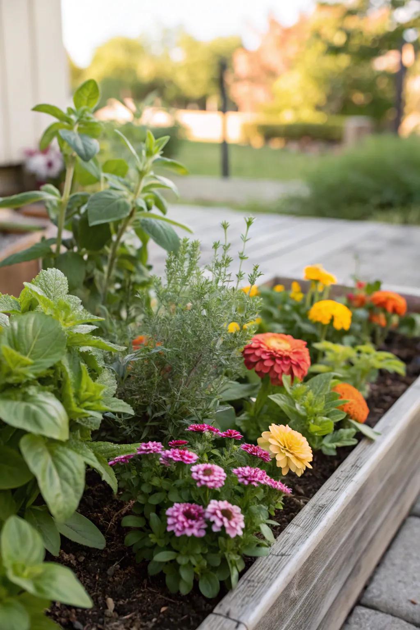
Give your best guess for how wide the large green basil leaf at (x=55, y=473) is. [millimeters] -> 55 mm.
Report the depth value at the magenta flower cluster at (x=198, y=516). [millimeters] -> 1162 mm.
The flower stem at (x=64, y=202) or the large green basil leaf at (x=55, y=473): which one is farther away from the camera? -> The flower stem.
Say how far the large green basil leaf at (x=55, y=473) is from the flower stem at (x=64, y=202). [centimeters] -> 66.3 cm.
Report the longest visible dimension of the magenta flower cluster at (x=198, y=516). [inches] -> 3.5 in.
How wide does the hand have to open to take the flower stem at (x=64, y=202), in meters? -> 0.010 m.
